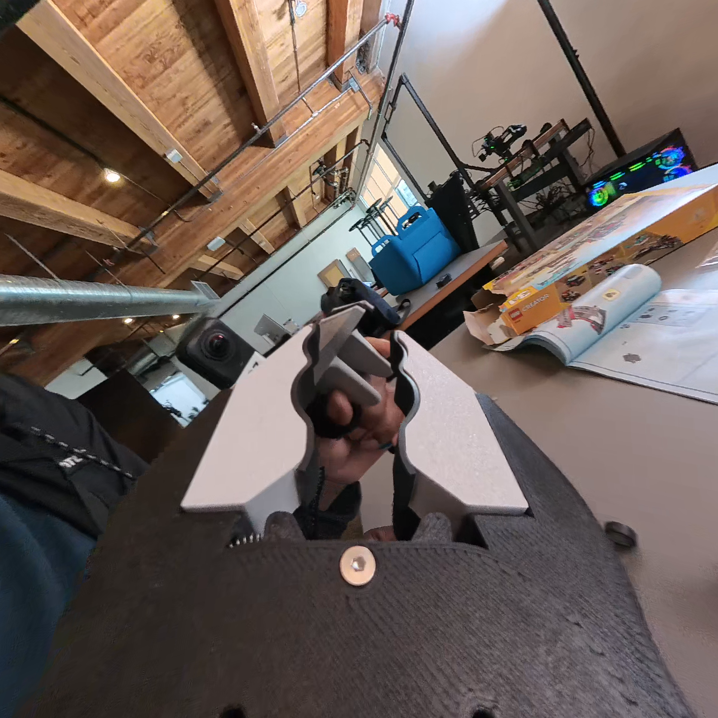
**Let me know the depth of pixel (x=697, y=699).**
0.4 ft

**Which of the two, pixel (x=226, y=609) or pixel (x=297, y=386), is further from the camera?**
pixel (x=297, y=386)

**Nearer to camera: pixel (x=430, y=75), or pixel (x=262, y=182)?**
pixel (x=430, y=75)

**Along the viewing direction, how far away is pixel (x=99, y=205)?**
11.2 ft

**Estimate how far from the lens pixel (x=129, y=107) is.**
7.9 ft

